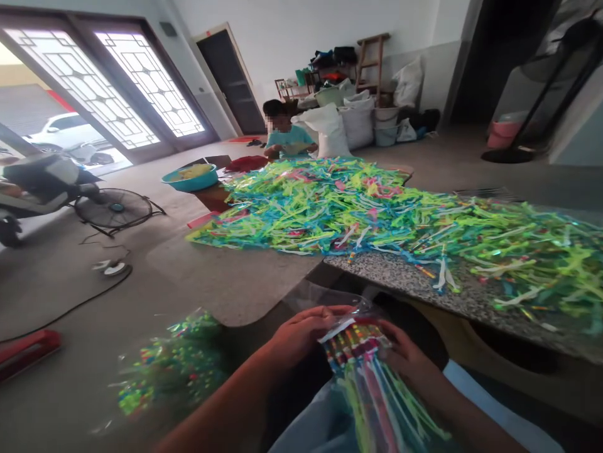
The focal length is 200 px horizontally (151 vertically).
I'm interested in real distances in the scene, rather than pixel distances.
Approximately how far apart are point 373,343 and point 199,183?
1.308m

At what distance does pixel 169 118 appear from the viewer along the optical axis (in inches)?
182.78

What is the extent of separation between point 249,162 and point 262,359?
150.6cm

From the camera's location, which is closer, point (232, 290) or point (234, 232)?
point (232, 290)

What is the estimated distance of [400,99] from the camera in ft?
8.375

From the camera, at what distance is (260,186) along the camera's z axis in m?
1.040

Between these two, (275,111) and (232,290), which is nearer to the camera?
(232,290)

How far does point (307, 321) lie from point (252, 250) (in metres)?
0.460

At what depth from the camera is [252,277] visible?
2.041 feet

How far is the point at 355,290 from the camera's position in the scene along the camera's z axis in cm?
74.3

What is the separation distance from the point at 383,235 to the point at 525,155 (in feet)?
8.120

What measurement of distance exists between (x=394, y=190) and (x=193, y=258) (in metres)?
0.825

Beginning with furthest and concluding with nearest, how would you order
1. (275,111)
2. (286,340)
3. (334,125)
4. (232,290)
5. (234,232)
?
(334,125)
(275,111)
(234,232)
(232,290)
(286,340)

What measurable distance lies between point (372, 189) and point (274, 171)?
0.520m

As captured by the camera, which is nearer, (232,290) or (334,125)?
(232,290)

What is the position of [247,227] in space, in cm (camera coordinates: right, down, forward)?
(-19.4, 0.5, 77.8)

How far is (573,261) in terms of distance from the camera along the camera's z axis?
362mm

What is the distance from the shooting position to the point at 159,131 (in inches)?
183.69

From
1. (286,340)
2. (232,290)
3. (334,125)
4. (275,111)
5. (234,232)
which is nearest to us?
(286,340)

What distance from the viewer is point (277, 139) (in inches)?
68.11

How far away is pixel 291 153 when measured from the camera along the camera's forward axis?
1604 millimetres

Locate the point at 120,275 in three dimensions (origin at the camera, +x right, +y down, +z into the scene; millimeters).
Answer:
(-1291, 474, 1637)

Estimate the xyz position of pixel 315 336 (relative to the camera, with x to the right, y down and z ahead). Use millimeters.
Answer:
(26, 259, 349)
